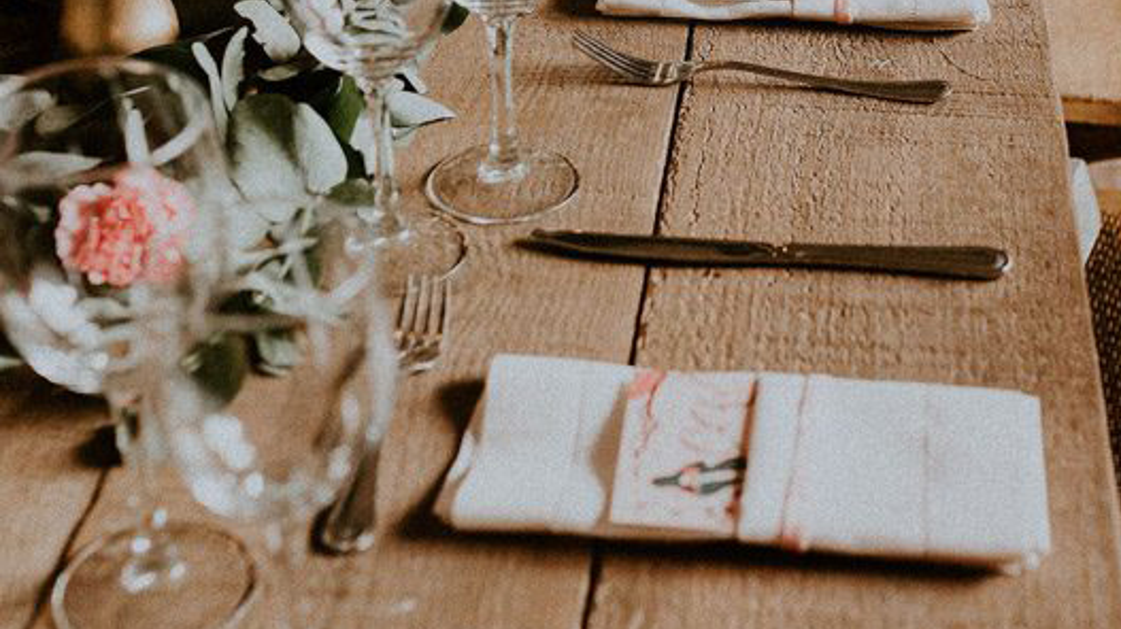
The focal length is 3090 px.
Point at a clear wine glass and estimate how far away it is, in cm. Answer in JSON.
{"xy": [273, 487], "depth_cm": 105.9}
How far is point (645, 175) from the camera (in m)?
1.368
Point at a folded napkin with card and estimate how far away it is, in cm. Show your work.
Position in the image: (754, 460)
Edge pixels: (462, 443), (1043, 479)
Size in pixels = √((1043 − 462)² + (479 − 443)²) = 582 px
True size ≈ 22.1 cm
Depth = focal length × true size ÷ size in pixels = 3090 × 22.1 ÷ 582 = 117.3 cm
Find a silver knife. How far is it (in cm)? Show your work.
Position in the image: (777, 256)
Edge pixels: (528, 241), (1005, 264)
Size in pixels = √((1005 − 528)² + (264 − 241)²) = 478 px
True size ≈ 20.0 cm
Depth = focal length × true size ÷ size in pixels = 3090 × 20.0 ÷ 478 = 129.3 cm
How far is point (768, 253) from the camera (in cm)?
129.6
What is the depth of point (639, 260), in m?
1.302
